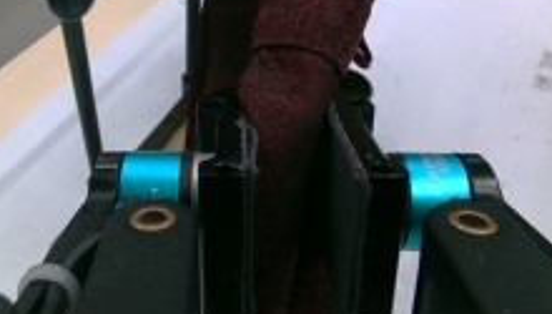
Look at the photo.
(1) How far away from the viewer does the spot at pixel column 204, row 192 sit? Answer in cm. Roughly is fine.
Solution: 8
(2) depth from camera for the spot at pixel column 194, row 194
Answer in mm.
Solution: 78
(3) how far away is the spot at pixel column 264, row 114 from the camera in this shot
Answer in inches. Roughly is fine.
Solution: 3
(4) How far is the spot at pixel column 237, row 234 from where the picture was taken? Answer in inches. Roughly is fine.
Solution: 3
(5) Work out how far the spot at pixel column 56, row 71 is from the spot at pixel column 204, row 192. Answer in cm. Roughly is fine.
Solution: 35
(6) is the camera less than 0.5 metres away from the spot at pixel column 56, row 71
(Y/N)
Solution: Y
